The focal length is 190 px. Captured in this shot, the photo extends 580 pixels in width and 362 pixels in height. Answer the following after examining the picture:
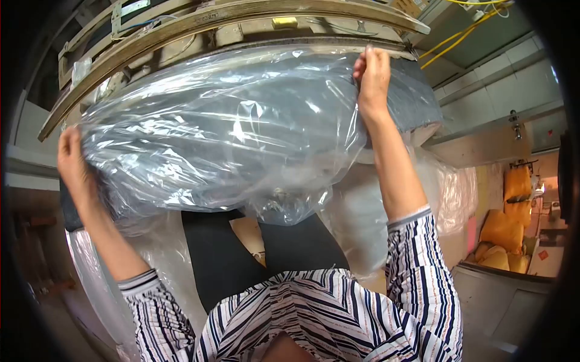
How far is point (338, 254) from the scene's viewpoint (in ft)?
1.541

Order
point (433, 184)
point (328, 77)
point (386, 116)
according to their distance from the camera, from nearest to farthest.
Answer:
point (386, 116) → point (328, 77) → point (433, 184)

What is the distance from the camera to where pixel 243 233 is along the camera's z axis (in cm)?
93.1

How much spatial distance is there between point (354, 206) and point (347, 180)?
13.7 centimetres

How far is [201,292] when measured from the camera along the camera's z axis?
1.329 ft

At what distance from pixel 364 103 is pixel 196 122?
0.270m

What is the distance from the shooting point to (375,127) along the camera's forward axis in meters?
0.276

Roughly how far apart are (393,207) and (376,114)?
0.165 metres

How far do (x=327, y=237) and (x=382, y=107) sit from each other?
1.143ft

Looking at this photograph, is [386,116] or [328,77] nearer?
[386,116]

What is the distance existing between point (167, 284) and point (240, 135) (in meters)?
0.782

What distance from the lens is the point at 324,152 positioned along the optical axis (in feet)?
0.996

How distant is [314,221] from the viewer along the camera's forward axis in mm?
465

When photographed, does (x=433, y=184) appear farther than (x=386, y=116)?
Yes

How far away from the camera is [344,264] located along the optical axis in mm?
463

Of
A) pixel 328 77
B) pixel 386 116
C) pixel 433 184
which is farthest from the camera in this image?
pixel 433 184

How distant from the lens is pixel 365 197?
2.641 feet

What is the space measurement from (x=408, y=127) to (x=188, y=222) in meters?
0.589

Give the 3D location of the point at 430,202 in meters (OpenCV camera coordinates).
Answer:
(0.743, 0.132, 0.768)

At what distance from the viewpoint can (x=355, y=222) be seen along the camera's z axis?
33.00 inches

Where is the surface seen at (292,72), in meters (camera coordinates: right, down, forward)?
(0.005, -0.188, 0.296)

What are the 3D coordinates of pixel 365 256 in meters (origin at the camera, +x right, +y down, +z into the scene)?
(0.355, 0.371, 0.757)
